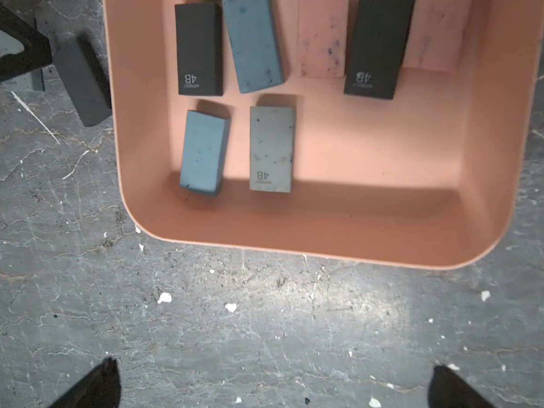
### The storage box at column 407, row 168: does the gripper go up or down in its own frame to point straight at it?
up

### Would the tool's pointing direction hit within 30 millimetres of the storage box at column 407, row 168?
no

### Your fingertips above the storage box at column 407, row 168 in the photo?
no

